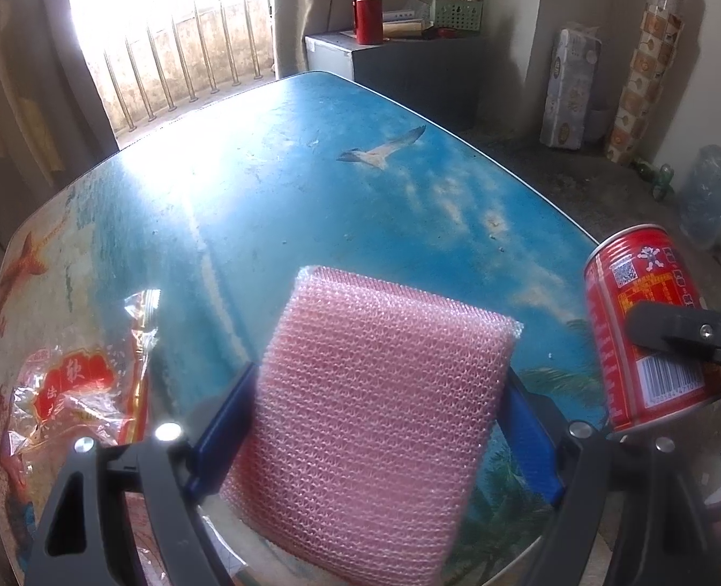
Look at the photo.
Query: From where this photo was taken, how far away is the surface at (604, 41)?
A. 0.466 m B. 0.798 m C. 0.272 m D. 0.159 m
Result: B
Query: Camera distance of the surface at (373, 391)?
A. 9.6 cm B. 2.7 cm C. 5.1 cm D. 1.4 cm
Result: A
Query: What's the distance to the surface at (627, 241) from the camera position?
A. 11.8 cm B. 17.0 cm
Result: A
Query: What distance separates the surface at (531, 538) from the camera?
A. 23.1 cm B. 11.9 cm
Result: B
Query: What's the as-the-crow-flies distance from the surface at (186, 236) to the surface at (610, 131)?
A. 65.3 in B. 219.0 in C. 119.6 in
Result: A
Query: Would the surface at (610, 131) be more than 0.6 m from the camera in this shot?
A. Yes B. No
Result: A
